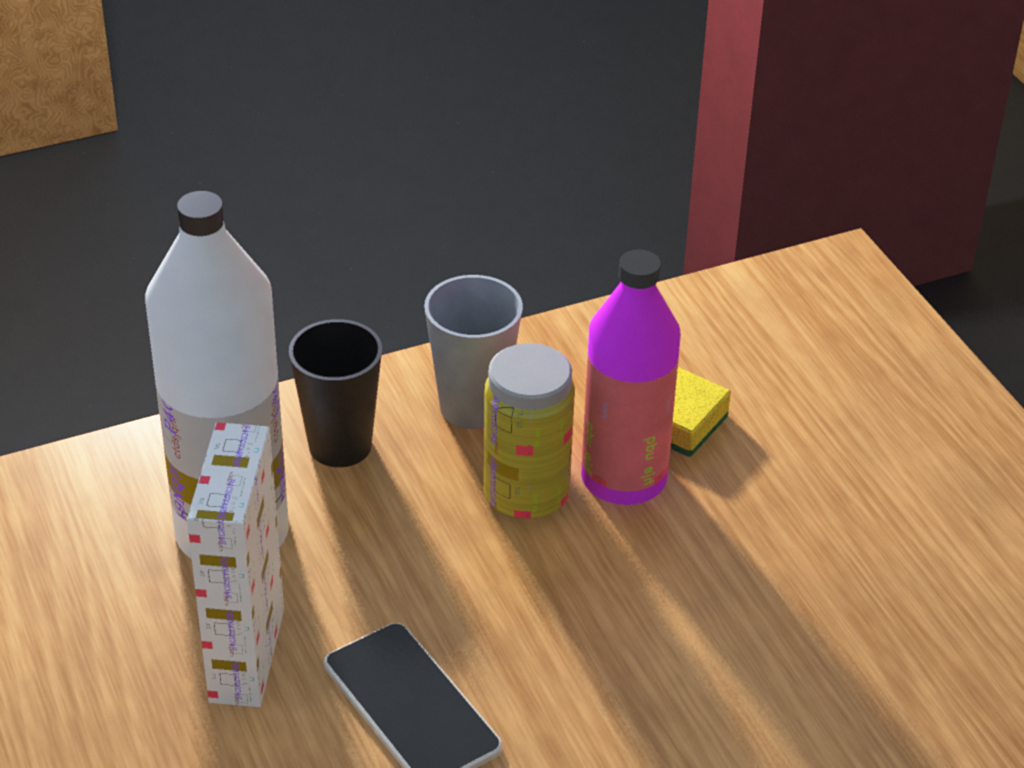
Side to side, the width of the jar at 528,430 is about 0.2 ft.
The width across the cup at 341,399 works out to 0.2 ft.
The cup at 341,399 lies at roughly 5.4 ft from the camera.
